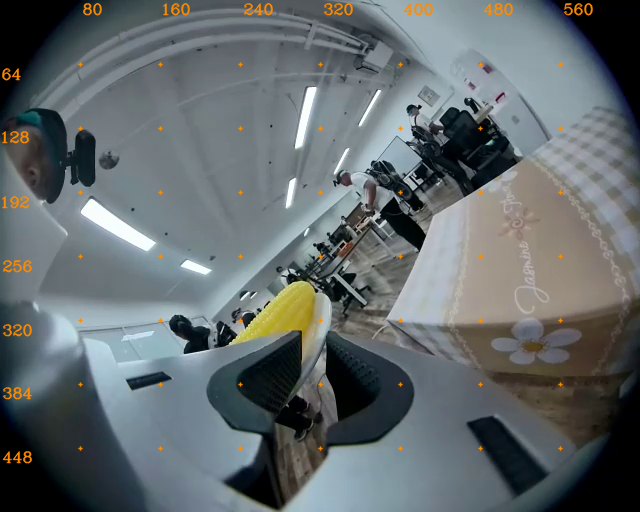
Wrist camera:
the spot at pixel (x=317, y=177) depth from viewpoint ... 5.5 m
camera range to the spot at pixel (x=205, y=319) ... 3.8 m
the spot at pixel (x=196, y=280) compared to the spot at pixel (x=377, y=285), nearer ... the spot at pixel (x=377, y=285)
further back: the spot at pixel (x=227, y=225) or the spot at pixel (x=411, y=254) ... the spot at pixel (x=227, y=225)
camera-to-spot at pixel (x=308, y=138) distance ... 3.5 m
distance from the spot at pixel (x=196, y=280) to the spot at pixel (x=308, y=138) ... 5.4 m
